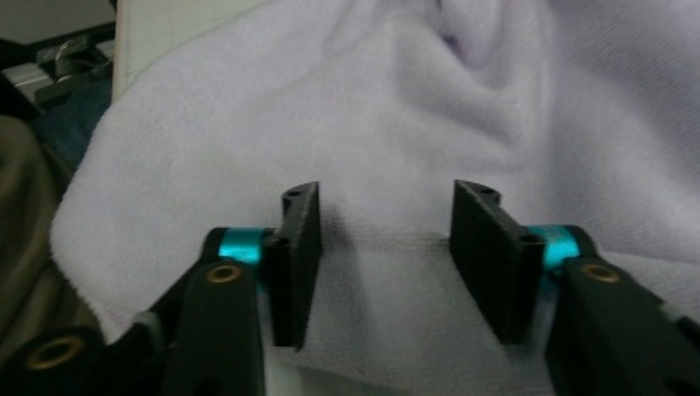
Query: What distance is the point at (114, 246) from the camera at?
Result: 13.0 cm
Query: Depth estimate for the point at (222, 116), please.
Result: 16.9 cm
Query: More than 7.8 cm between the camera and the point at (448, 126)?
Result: yes
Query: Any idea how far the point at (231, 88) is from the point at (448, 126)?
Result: 10.4 cm
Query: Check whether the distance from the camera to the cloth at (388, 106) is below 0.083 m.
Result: no
